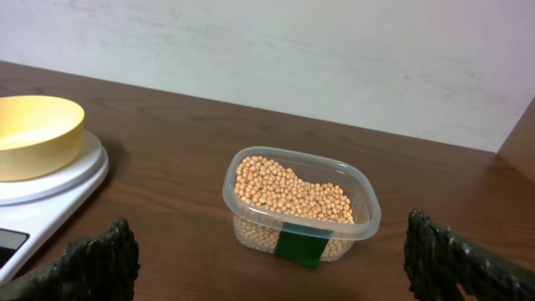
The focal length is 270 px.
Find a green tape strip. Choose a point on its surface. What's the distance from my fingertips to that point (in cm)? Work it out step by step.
Where the fingertips would meet: at (264, 248), depth ≈ 9.5 cm
Green tape strip: at (299, 247), depth ≈ 26.7 cm
Ahead = object depth - fingertip depth = 26.7 - 9.5 = 17.2 cm
Right of the fingertips ≈ 3.4 cm
Down from the fingertips ≈ 6.2 cm
Distance = √(ahead² + right² + down²) = √(17.2² + 3.4² + 6.2²) = 18.6 cm
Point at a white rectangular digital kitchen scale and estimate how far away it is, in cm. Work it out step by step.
Pixel: (42, 200)
Edge pixels: (17, 181), (62, 223)
Size in pixels = √((62 - 17)² + (223 - 181)²) = 62 px
Real size ≈ 5.8 cm
Distance = focal length × real size / size in pixels = 270 × 5.8 / 62 = 25.3 cm
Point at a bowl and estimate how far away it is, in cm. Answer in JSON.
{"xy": [42, 119], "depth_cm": 32.1}
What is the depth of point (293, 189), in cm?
30.0
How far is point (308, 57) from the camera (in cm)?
56.2
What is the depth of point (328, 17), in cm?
52.5
